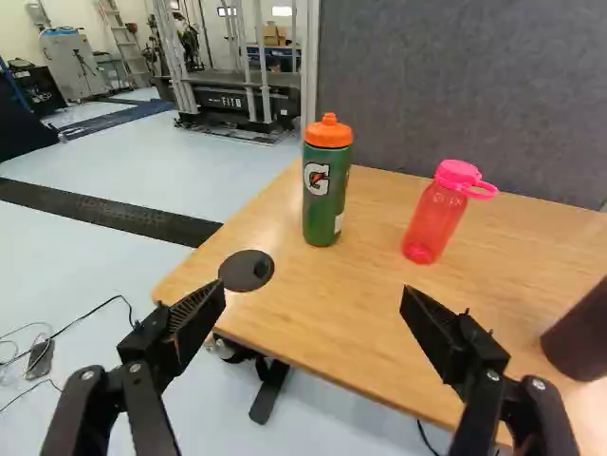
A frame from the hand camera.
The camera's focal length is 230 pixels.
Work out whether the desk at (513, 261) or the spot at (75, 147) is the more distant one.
The spot at (75, 147) is farther.
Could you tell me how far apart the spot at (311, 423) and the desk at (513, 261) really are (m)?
I'd say 0.805m.
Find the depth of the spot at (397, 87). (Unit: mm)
Approximately 587mm.
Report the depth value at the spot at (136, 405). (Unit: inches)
Roughly 3.4in.
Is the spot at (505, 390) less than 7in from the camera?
yep
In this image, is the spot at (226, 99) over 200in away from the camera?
nope
